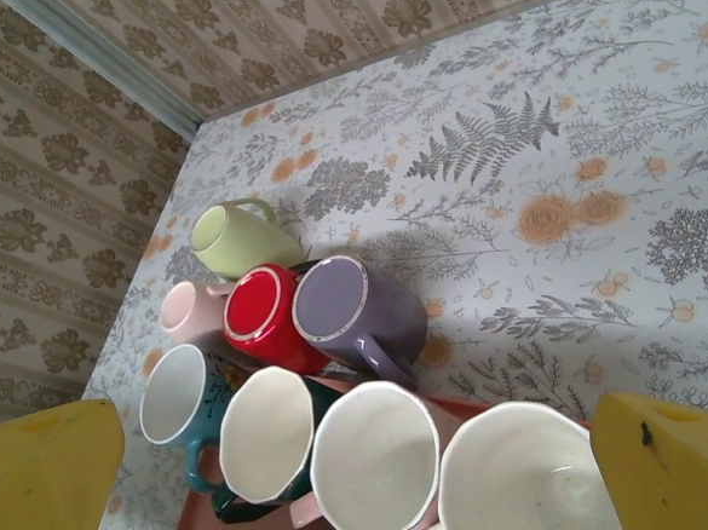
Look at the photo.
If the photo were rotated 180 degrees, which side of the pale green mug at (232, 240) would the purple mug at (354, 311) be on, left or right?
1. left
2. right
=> 1
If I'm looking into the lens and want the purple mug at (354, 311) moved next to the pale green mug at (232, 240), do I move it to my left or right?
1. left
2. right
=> 2
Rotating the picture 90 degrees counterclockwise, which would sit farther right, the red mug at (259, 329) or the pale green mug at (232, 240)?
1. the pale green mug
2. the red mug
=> 2
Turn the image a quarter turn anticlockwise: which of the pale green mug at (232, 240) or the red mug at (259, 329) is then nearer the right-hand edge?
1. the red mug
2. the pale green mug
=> 1
